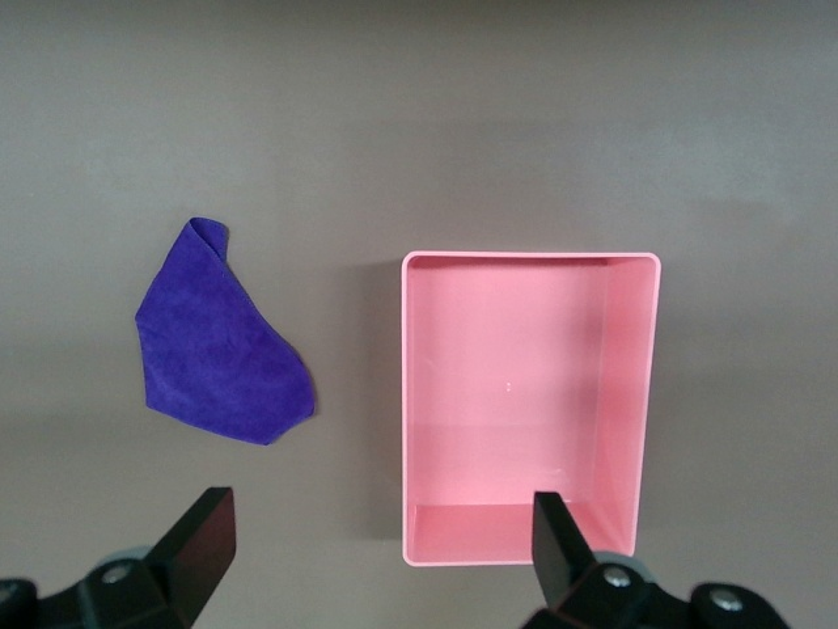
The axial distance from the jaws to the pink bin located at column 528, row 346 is 41.3cm.
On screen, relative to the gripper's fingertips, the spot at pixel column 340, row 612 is lower.
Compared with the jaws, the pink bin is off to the right.
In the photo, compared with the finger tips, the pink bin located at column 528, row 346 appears higher.
